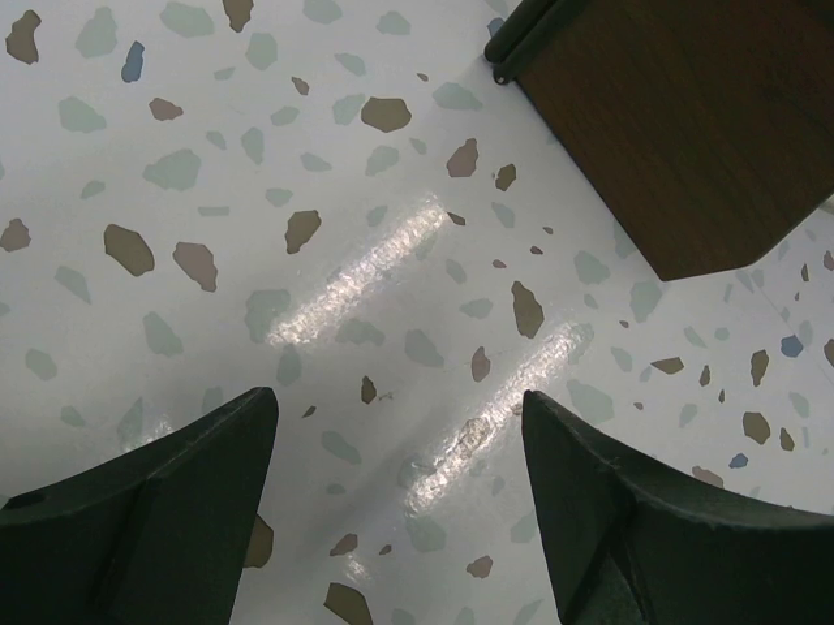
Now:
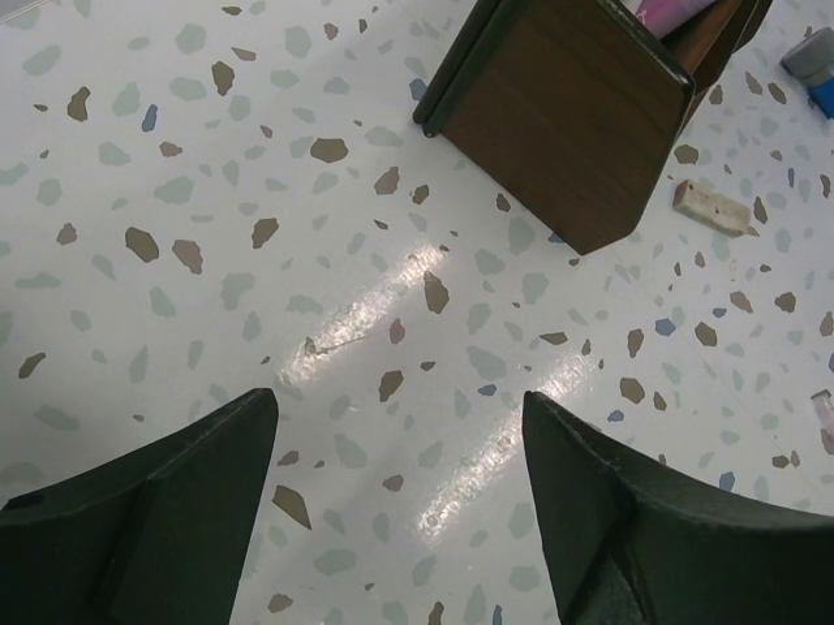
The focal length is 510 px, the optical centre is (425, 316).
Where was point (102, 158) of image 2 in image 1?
[64, 120]
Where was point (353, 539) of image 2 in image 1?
out of view
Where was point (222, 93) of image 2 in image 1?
[236, 28]
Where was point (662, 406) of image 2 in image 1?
[789, 446]
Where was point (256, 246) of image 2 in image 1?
[290, 251]
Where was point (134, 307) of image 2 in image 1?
[122, 343]
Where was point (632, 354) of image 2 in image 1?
[756, 382]
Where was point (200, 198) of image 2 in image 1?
[210, 182]
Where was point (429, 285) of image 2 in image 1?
[519, 301]
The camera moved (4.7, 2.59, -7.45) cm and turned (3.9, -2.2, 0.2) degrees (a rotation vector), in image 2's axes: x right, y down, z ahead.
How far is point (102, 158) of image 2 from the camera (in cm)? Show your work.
Same point in image 1: (64, 120)
Lens distortion: small
Corrected for the turn = (64, 120) rotated by (-3.9, 2.2, -0.2) degrees = (100, 164)
Disparity in y = 164 − 158 = 6 px, too small to triangulate
Depth ≈ 26.0 cm
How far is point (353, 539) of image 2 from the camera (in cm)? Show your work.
Same point in image 1: out of view, so can't triangulate
Depth ≈ 26.0 cm
